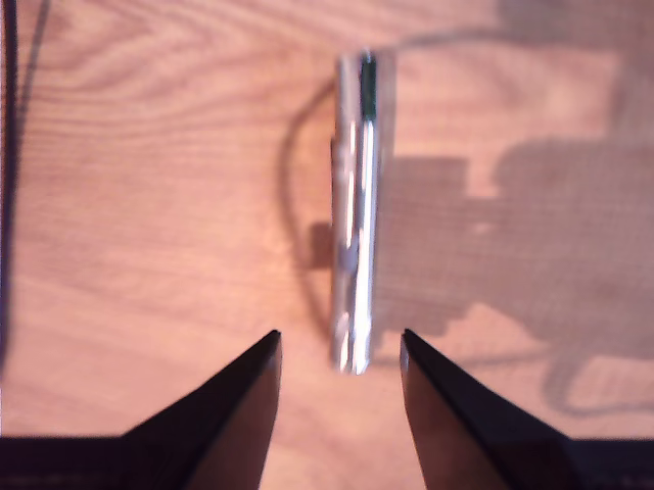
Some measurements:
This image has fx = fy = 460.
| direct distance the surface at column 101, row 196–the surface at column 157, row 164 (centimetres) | 3.0 |
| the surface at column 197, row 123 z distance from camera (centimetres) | 18.5 |
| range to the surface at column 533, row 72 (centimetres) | 15.8 |
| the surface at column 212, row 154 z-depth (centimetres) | 18.6 |
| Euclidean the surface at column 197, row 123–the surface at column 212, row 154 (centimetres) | 1.3 |
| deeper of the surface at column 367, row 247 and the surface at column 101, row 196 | surface at column 101, row 196 |
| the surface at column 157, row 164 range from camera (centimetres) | 19.1 |
